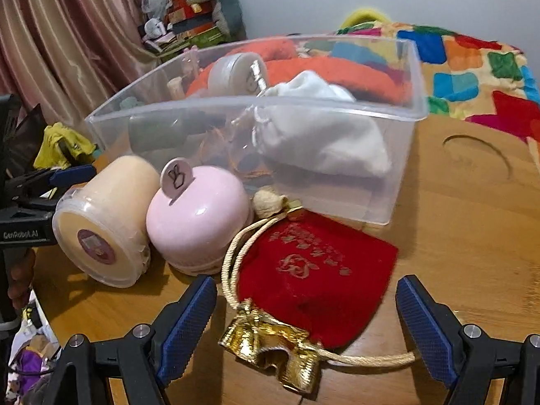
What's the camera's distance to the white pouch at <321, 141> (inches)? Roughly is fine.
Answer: around 4 inches
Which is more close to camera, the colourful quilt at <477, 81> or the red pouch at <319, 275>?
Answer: the red pouch
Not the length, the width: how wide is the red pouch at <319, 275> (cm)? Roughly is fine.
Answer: around 7 centimetres
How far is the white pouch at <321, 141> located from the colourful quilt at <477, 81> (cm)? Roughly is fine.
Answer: around 61 centimetres
